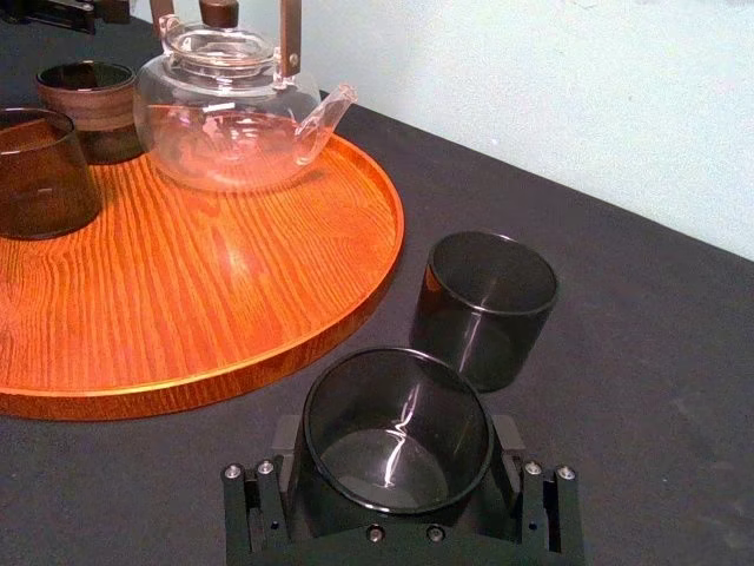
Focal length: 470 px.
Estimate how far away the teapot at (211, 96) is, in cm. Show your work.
Physical size ≈ 16.3 cm
Edge pixels: (134, 96), (355, 96)
Size in pixels = 355 − 134 = 221 px
Distance from the camera = focal length × physical size ÷ size in pixels = 470 × 16.3 ÷ 221 = 34.7 cm
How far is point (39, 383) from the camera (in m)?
0.214
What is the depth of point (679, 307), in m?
0.319
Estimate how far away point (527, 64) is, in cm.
42.3
